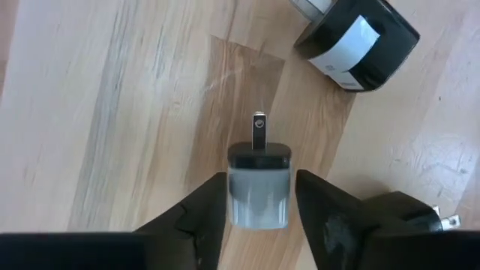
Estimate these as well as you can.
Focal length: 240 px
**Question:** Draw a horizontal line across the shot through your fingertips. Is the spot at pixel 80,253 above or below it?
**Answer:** below

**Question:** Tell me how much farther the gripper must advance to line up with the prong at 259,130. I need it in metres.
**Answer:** around 0.008 m

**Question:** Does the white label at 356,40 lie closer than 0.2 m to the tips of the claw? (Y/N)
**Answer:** Y

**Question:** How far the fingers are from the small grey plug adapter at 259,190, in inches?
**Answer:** around 0.3 in

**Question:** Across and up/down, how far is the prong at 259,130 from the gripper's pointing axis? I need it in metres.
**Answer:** left by 0.002 m; up by 0.021 m

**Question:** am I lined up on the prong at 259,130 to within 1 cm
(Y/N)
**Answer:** N

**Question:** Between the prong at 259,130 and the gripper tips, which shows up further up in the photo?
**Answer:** the prong at 259,130

